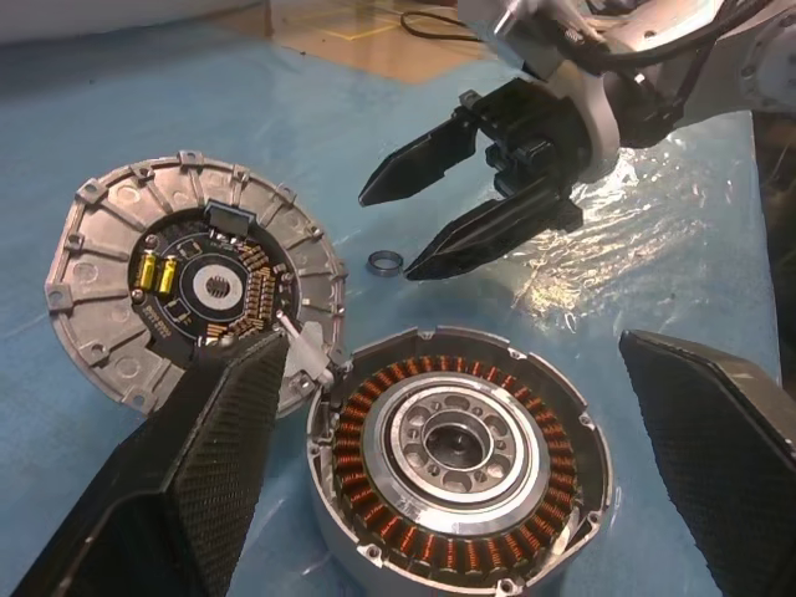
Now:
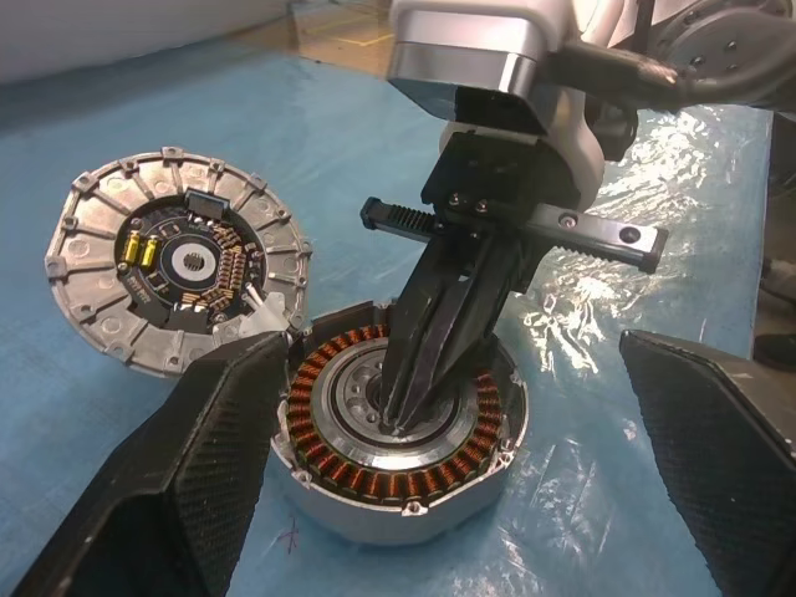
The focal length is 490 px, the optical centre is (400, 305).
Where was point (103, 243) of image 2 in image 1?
[115, 265]
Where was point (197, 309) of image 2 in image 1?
[224, 343]
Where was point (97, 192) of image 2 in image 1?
[106, 203]
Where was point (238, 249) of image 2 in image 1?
[266, 271]
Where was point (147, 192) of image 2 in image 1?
[164, 204]
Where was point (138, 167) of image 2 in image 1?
[153, 174]
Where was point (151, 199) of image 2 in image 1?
[168, 213]
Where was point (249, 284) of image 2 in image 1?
[280, 312]
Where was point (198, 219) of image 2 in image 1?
[221, 236]
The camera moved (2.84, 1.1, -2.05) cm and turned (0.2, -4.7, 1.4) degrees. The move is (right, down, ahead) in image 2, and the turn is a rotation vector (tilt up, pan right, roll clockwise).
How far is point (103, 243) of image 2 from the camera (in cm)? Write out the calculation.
In image 1: (115, 265)
Lens distortion: small
Without the rotation = (115, 265) rotated by (-0.2, 4.7, -1.4) degrees = (166, 275)
Parallax in x = 166 - 103 = 63 px
Pixels from centre = 166 - 400 = -234 px
Depth = (focal length * move right - pixels from centre * move ahead) / parallax = (490 * 2.84 - (-234) * (-2.05)) / 63 = (1391.6 - 479.7) / 63 = 911.9 / 63 = 14.5 cm
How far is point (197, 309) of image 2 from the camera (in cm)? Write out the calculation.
In image 1: (224, 343)
Lens distortion: small
Without the rotation = (224, 343) rotated by (-0.2, 4.7, -1.4) degrees = (269, 347)
Parallax in x = 269 - 197 = 72 px
Pixels from centre = 269 - 400 = -131 px
Depth = (focal length * move right - pixels from centre * move ahead) / parallax = (490 * 2.84 - (-131) * (-2.05)) / 72 = (1391.6 - 268.55) / 72 = 1123.05 / 72 = 15.6 cm
